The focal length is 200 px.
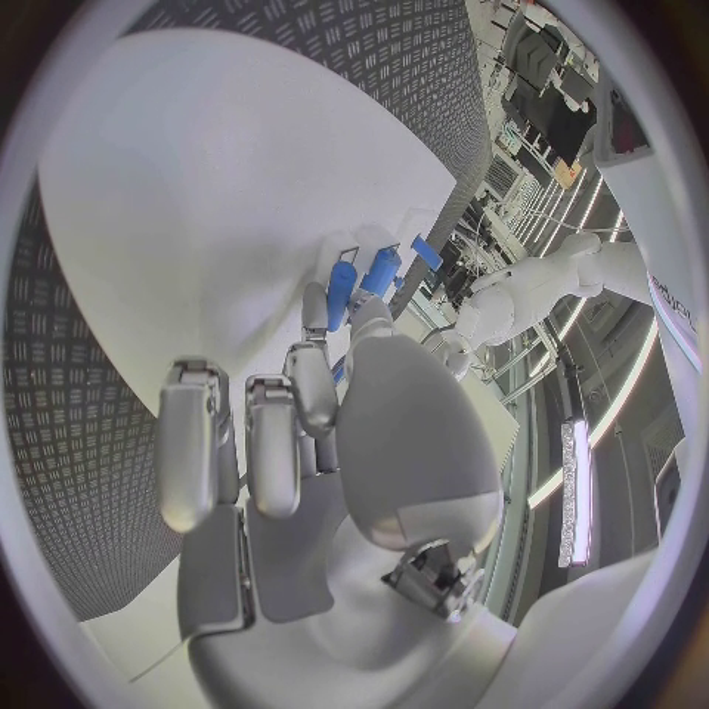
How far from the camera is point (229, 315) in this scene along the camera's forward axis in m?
0.084

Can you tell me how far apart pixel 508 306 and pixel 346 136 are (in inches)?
14.77

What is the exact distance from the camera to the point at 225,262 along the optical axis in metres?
0.066

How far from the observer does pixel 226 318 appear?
84mm

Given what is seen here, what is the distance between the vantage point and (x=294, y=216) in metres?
0.080

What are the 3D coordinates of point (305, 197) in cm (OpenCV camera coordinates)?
(-1.9, -5.6, 7.7)

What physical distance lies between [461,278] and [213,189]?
1846 millimetres

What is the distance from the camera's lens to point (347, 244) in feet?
0.363

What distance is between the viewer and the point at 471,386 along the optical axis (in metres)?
1.039

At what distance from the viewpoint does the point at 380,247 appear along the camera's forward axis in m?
0.128

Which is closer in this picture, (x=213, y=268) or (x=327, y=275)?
(x=213, y=268)

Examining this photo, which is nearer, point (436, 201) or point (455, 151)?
point (455, 151)

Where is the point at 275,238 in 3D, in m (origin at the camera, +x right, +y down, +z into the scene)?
(-0.032, -0.041, 0.080)

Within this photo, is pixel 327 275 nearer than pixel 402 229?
Yes

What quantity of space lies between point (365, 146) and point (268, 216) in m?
0.059

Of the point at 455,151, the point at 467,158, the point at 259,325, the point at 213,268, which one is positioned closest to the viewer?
the point at 213,268

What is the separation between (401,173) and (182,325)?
15.3cm

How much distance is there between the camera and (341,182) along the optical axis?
87 mm

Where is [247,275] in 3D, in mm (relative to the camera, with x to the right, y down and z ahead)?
(-45, -28, 79)

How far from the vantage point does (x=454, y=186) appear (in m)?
0.242

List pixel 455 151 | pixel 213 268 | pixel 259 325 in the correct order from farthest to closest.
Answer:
pixel 455 151
pixel 259 325
pixel 213 268

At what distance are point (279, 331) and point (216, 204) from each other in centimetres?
8.4

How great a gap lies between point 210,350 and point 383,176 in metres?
0.130
